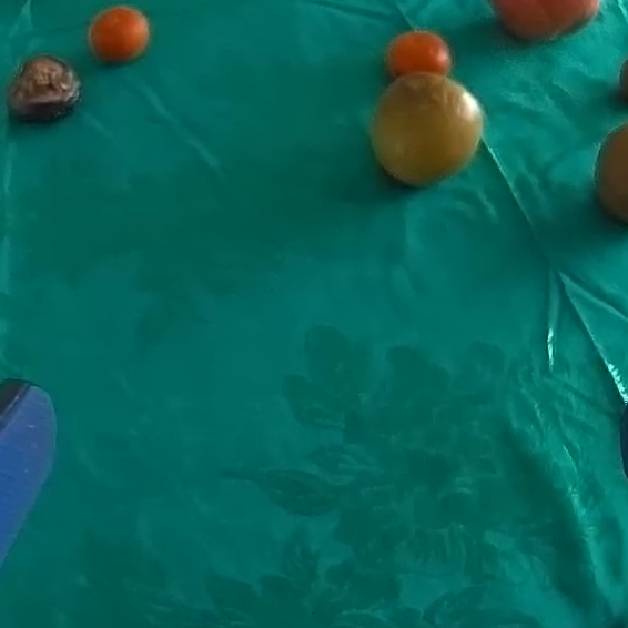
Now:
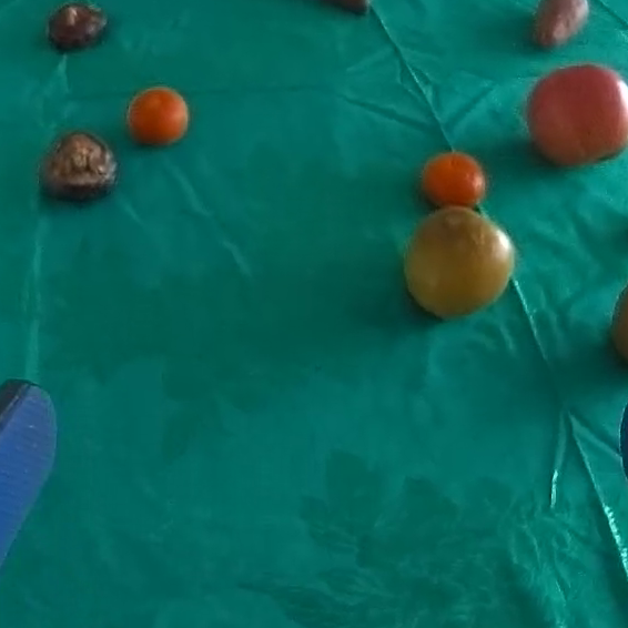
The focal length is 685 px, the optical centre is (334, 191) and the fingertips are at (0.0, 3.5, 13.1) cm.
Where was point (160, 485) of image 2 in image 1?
[136, 379]
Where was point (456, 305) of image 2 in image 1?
[427, 169]
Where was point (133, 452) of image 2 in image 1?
[108, 349]
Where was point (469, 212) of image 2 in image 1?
[432, 76]
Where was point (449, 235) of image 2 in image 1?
[412, 98]
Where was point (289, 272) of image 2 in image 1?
[258, 161]
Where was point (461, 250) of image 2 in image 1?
[424, 111]
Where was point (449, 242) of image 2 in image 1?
[412, 105]
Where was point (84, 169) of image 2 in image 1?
[47, 87]
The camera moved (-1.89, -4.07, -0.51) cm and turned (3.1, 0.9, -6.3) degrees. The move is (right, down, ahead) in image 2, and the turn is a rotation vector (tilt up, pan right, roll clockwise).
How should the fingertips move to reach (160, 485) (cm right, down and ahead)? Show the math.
Same point in image 1: (136, 379)
Lens distortion: too large to triangulate
Estimated depth: about 24.8 cm
Right of the camera: about -6.9 cm
Down from the camera: about 11.6 cm
Offset = (right, down, depth) - fingertips = (-6.9, 11.6, 24.8) - (0.0, 3.5, 13.1) = (-6.9, 8.1, 11.7) cm
If I closed now, would that point be between the fingertips? no
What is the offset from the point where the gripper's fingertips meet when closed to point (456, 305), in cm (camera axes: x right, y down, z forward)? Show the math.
Same point in image 1: (427, 169)
Lens distortion: small
Without the rotation = (427, 169) rotated by (-3.1, -0.9, 6.3) degrees = (416, 216)
Shift in y = 216 - 305 = -89 px
Pixels from centre = 216 - 191 = 25 px
Depth = (focal length * move down - pixels from centre * move ahead) / shift = (685 * (-4.07) - 25 * (-0.51)) / (-89) = (-2787.95 - (-12.75)) / (-89) = -2775.2 / (-89) = 31.2 cm
Right of the camera: about 5.7 cm
Down from the camera: about 5.3 cm
Offset = (right, down, depth) - fingertips = (5.7, 5.3, 31.2) - (0.0, 3.5, 13.1) = (5.7, 1.8, 18.1) cm
If I closed now, would that point be between the fingertips? no
